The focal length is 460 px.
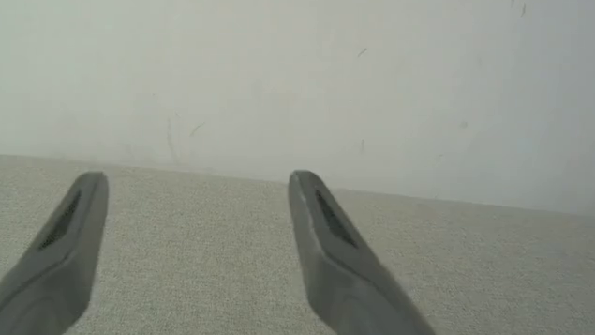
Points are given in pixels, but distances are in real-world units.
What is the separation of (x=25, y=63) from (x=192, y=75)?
226 millimetres

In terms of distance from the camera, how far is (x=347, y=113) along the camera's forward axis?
0.627m

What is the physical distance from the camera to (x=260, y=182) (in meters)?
0.489

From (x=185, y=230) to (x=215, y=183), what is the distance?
0.100 metres

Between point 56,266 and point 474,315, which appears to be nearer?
point 56,266

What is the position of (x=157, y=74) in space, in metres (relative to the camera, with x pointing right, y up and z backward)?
(-0.182, 0.121, -0.578)

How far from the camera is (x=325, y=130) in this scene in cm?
63.9

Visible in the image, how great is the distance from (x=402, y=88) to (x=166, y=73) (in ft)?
1.000

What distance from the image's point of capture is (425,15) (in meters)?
0.567

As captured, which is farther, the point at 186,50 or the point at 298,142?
the point at 298,142

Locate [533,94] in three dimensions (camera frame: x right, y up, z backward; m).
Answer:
(0.297, 0.095, -0.636)

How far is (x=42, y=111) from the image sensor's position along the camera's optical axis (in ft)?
1.943

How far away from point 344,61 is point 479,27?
6.37 inches

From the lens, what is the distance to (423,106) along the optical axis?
24.87 inches

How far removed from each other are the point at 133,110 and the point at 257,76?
0.579 ft

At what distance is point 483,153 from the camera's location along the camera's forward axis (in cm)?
67.6

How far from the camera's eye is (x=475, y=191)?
27.83 inches

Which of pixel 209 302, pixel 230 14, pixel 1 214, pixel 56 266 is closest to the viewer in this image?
pixel 56 266

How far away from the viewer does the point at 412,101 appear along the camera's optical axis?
62.7cm

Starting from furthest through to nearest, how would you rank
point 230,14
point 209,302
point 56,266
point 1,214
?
point 230,14, point 1,214, point 209,302, point 56,266

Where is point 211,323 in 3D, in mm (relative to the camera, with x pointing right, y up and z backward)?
(-54, -96, -293)

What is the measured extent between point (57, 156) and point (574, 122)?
709mm
